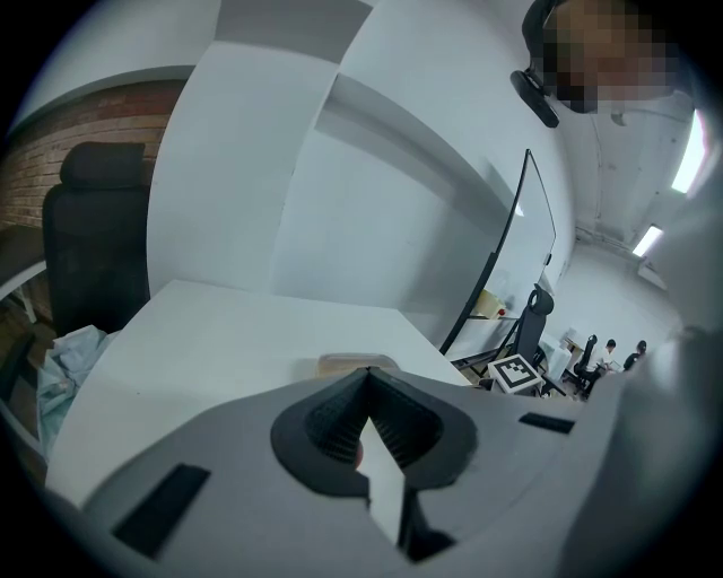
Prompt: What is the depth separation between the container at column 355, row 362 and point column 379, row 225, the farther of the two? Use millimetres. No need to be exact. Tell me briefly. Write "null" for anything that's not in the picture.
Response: by 427mm

